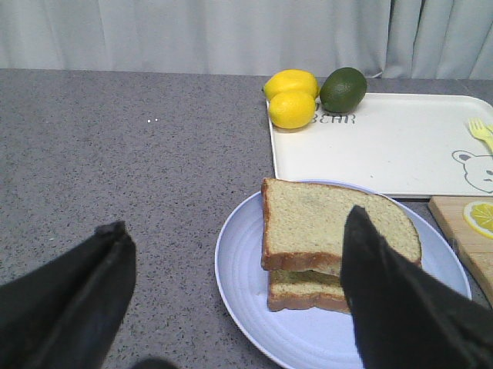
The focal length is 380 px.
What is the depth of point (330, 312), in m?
0.337
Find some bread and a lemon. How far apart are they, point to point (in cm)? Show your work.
Bread: at (305, 214), depth ≈ 34.9 cm
Lemon: at (290, 80), depth ≈ 58.6 cm
Difference in the image plane ≈ 18.0 cm
Depth difference = 58.6 - 34.9 = 23.7 cm
Distance = sqrt(difference in the image plane^2 + depth difference^2) = sqrt(18.0^2 + 23.7^2) = 29.8 cm
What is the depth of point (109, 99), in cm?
63.7
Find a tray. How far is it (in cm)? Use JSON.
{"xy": [404, 146], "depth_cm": 55.1}
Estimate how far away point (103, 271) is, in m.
0.087
